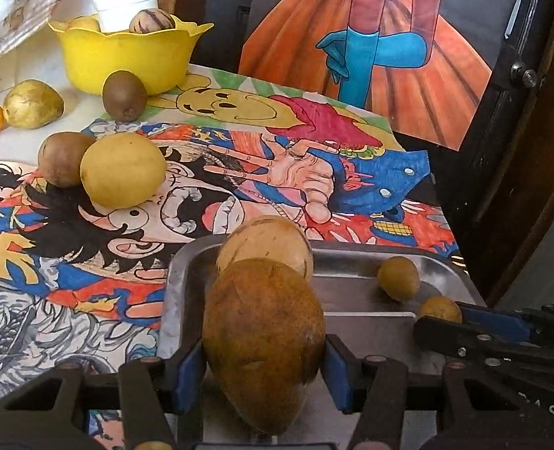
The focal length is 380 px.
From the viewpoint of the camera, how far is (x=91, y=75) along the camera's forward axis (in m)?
0.382

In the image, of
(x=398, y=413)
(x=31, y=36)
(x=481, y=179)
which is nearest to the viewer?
(x=398, y=413)

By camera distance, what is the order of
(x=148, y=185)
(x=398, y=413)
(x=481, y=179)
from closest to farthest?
(x=398, y=413), (x=148, y=185), (x=481, y=179)

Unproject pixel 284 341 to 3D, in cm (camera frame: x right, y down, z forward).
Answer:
(0.3, 3.9, 12.2)

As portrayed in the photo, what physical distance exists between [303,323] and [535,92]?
97.3 centimetres

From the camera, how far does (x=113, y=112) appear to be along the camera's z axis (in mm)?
358

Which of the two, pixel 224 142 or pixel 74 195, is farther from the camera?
pixel 224 142

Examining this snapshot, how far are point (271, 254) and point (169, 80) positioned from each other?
352 millimetres

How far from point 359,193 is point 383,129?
25.9 centimetres

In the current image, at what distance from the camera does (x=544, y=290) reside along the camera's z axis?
0.635 metres

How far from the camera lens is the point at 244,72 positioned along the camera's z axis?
2.605ft

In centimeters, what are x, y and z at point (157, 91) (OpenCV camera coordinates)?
(-15.0, -17.2, 43.6)

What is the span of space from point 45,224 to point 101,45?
9.62 inches

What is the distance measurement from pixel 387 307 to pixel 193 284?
0.120 m

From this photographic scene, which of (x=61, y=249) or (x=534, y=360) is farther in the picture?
(x=61, y=249)

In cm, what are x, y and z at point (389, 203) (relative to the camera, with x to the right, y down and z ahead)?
(10.3, -2.1, 33.3)

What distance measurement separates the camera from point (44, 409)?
0.068 metres

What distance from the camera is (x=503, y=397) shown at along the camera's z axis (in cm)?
6.9

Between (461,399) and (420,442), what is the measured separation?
0.108 m

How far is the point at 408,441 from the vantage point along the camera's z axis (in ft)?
0.490

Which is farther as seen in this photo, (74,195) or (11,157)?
(11,157)

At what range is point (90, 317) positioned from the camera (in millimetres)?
170

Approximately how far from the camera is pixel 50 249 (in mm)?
202
